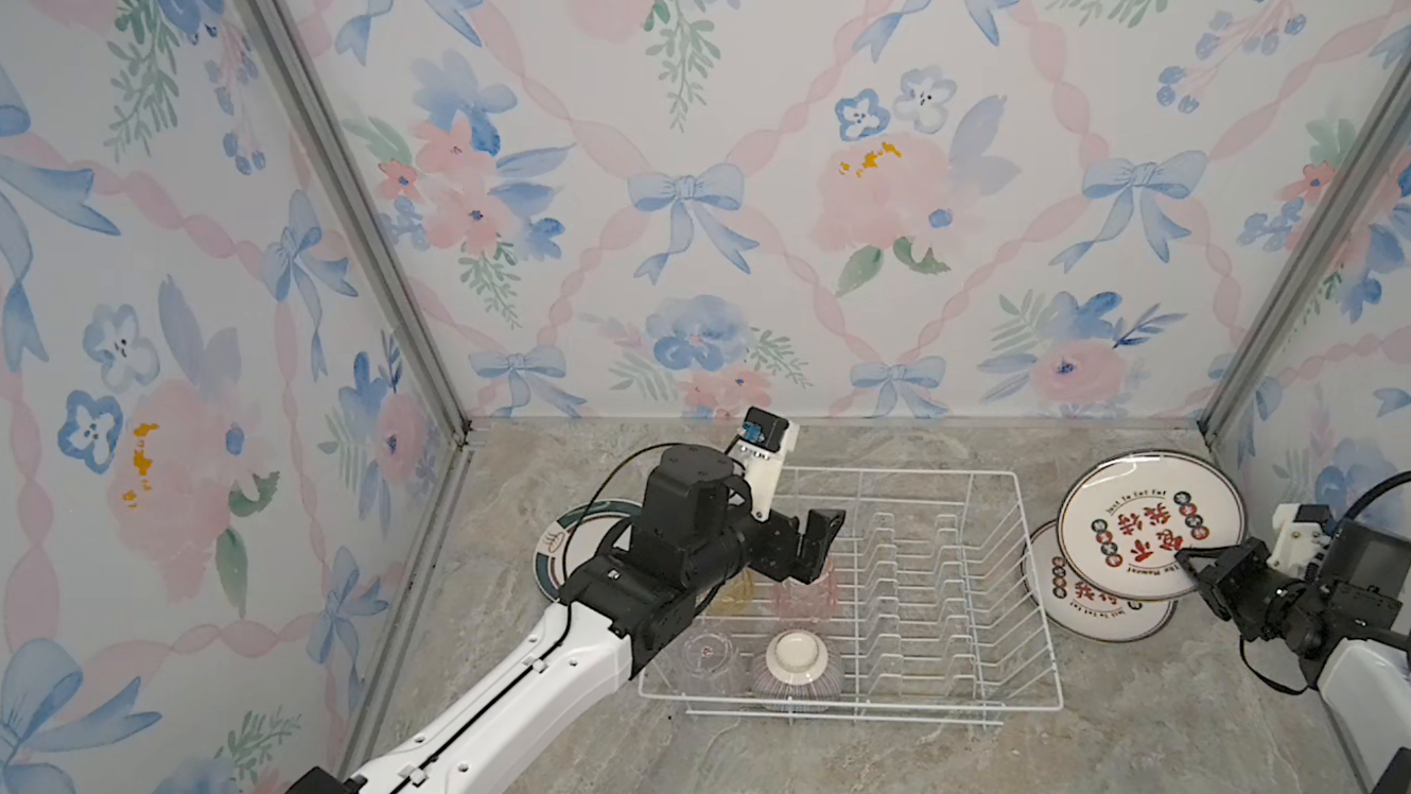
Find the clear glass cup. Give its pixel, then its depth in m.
(707, 653), 0.861 m
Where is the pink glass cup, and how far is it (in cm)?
(817, 600), 93.9 cm
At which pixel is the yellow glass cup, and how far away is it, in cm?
(736, 599), 97.8 cm
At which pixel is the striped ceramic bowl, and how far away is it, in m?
(797, 658), 0.893 m
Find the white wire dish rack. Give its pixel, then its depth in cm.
(927, 604), 102.5 cm
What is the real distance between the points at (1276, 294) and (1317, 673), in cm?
64.6
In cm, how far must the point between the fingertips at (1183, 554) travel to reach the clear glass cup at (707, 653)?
53.9
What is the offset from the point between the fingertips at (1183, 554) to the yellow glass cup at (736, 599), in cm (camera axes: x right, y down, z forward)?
-50.3, 6.1, 9.7
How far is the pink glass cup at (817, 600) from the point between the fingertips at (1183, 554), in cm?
41.3
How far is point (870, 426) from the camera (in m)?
1.241
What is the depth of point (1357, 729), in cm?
56.7
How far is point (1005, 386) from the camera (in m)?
1.223
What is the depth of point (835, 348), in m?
1.161
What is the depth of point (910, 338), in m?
1.151
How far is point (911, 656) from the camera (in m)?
0.983
